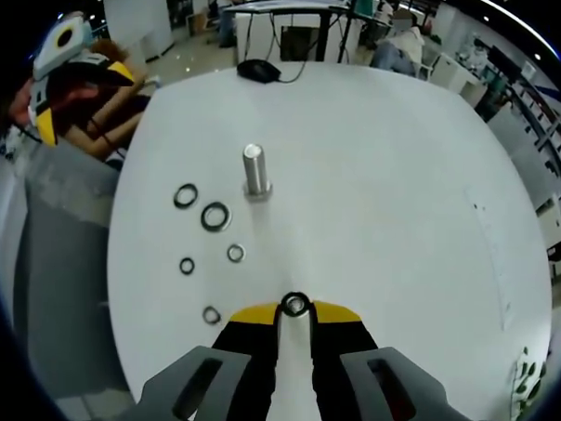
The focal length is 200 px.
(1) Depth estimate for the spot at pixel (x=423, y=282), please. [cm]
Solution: 17.6 cm
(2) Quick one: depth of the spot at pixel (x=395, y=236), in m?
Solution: 0.204 m
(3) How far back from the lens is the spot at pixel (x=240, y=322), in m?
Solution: 0.079 m
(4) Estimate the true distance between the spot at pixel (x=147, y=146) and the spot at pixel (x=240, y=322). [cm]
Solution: 33.0 cm
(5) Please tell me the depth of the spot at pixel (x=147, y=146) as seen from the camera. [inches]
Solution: 10.7 in
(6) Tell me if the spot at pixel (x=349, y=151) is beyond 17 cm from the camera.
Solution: yes
